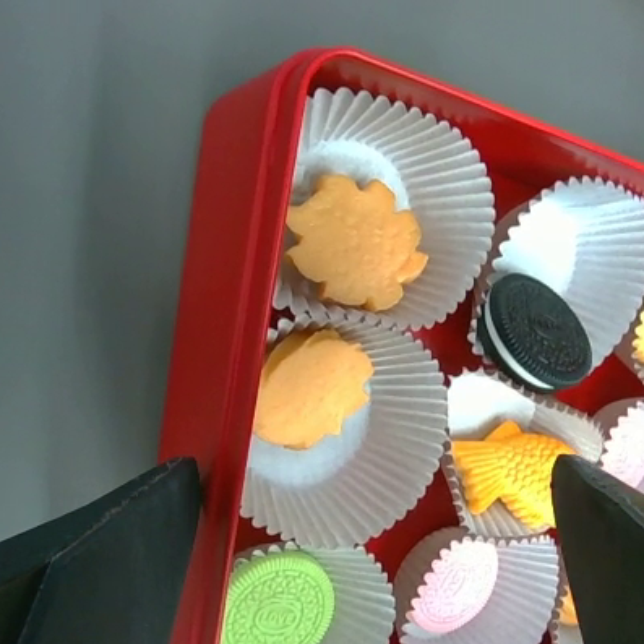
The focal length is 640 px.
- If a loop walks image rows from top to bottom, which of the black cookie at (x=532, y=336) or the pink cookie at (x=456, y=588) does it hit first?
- the black cookie
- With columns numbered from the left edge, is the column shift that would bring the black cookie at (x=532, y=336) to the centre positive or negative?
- negative
